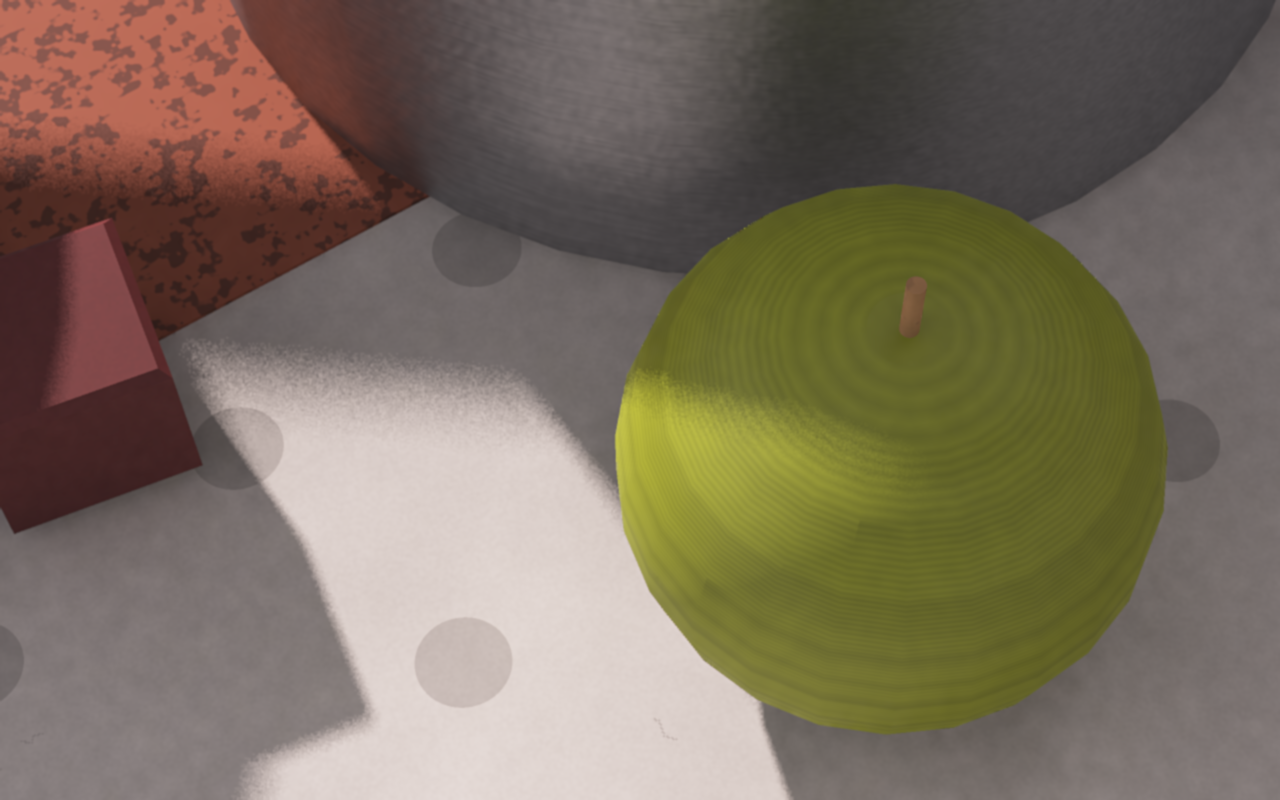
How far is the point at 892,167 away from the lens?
367mm

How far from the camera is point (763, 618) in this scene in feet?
1.028

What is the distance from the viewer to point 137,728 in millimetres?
357

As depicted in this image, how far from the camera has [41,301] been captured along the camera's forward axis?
0.357 meters

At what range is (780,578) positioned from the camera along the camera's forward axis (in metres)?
0.310

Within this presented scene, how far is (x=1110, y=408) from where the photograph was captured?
1.031ft

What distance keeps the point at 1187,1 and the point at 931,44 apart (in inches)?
1.84

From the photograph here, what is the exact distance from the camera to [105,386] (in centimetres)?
35.0

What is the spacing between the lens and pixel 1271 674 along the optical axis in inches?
14.16

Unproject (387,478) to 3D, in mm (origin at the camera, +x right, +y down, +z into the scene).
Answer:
(-38, 12, 376)

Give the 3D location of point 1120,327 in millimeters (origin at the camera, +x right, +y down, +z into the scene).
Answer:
(62, -9, 324)

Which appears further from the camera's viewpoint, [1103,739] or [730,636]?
[1103,739]

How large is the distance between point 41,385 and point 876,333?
12.0 centimetres

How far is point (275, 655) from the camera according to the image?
36.3 centimetres

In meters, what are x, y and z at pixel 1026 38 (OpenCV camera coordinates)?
(0.053, -0.050, 0.347)

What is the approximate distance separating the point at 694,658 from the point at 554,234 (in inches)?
2.85

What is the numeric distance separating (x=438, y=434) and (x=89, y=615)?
0.058 m

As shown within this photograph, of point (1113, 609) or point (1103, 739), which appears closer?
point (1113, 609)

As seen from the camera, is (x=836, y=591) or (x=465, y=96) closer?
(x=836, y=591)

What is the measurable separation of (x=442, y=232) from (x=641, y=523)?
88 mm
